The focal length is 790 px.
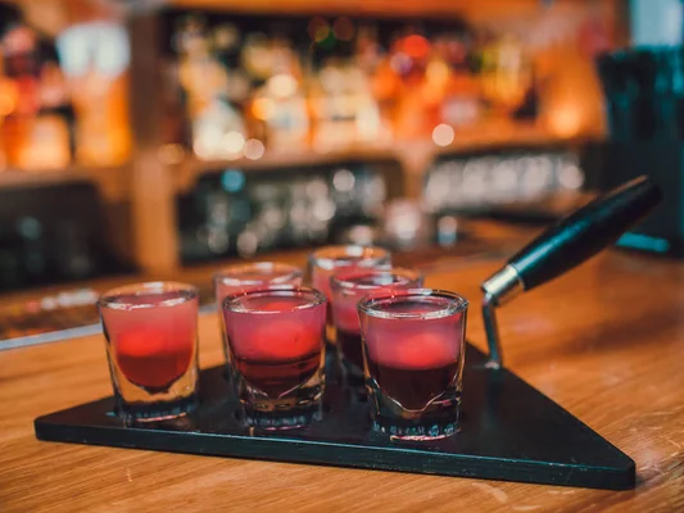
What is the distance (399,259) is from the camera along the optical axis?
1.45m

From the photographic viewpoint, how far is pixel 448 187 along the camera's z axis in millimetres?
2958

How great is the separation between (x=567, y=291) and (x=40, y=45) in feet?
6.41

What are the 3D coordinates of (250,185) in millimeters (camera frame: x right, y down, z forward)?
(-313, -245, 2714)

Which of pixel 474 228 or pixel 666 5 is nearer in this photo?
pixel 474 228

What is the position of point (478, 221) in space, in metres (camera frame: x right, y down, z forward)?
(0.38, -0.10, 2.21)

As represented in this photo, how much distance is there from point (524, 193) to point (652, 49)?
1880 millimetres

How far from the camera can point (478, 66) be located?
10.8ft

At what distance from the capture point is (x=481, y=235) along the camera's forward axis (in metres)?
1.88

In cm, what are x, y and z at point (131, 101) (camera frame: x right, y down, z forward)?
(-61, -45, 227)

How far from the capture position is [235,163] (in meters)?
2.45

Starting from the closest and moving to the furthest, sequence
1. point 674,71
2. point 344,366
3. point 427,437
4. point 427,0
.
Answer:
1. point 427,437
2. point 344,366
3. point 674,71
4. point 427,0

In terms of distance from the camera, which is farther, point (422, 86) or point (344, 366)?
point (422, 86)

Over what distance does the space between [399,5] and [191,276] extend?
1.91 meters

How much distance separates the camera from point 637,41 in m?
3.25

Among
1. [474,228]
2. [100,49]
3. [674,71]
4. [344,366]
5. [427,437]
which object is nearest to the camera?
[427,437]

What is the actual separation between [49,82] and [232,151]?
1.98 ft

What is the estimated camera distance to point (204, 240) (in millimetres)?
2573

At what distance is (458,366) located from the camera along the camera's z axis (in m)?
0.59

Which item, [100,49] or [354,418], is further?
[100,49]

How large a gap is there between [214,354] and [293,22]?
2286mm

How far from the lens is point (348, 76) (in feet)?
9.59

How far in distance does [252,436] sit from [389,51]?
110 inches
